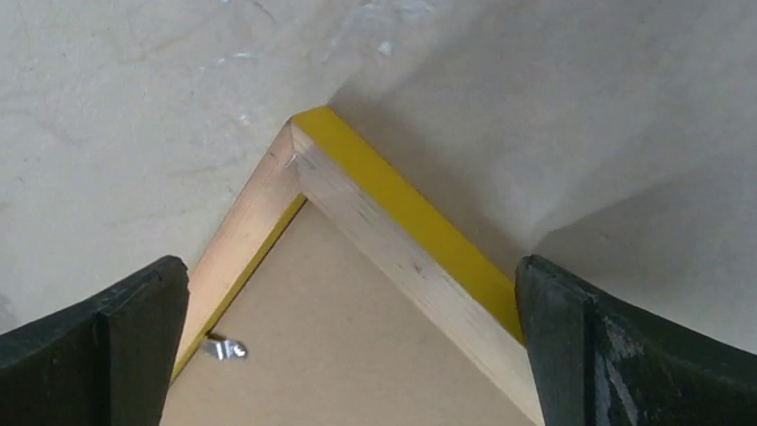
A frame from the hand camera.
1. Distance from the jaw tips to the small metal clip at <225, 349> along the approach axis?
around 15mm
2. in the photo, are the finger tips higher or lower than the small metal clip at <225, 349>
higher
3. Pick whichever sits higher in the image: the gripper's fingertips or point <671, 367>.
the gripper's fingertips
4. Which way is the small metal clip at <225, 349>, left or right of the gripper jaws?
left
